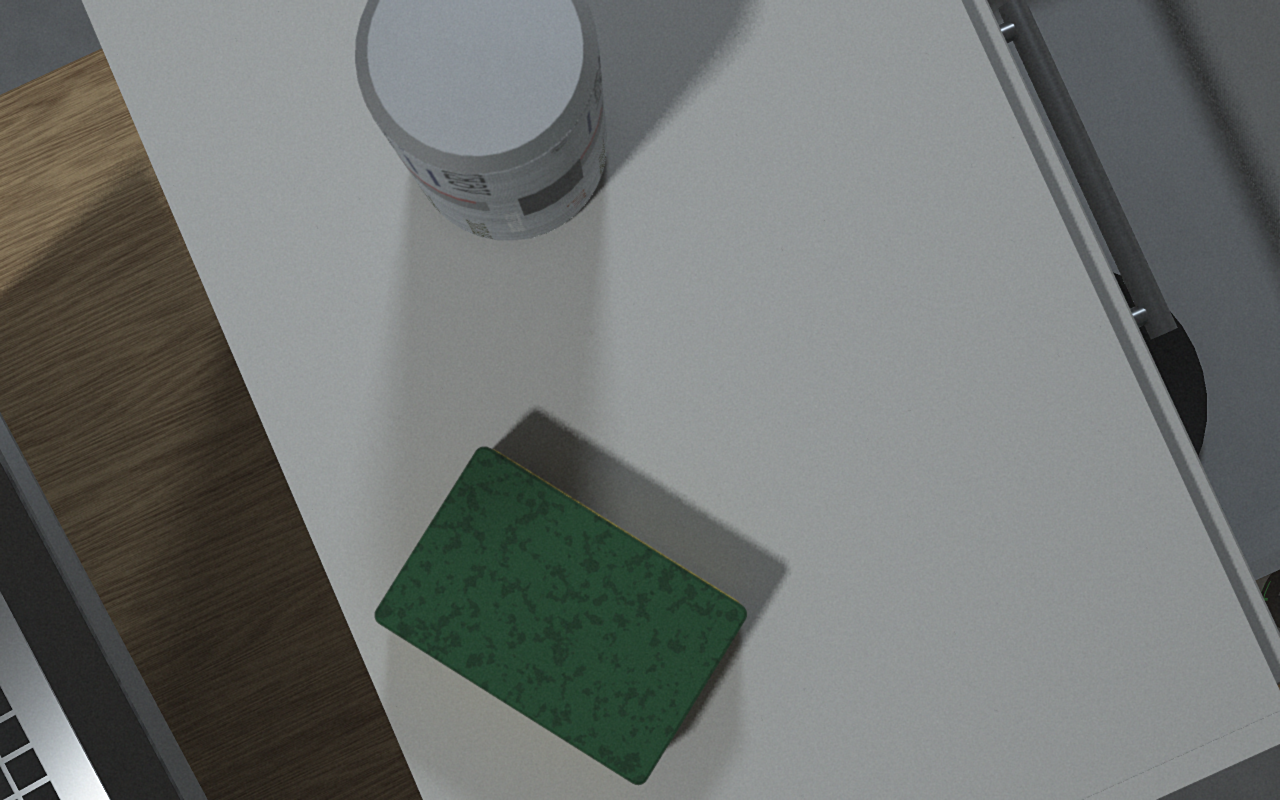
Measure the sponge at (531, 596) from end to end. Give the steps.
Physical span ≈ 9.9 cm
Edges: (426, 530), (696, 699)
Span in the image = √((696 - 426)² + (699 - 530)²) = 319 px
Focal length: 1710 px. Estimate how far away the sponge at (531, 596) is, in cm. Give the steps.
Distance = focal length · physical span / span in the image = 1710 · 9.9 / 319 = 53.1 cm
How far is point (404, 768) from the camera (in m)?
0.887
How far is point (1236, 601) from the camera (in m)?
0.570
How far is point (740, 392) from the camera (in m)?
0.575
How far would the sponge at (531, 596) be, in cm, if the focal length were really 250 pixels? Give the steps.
Distance = focal length · physical span / span in the image = 250 · 9.9 / 319 = 7.8 cm
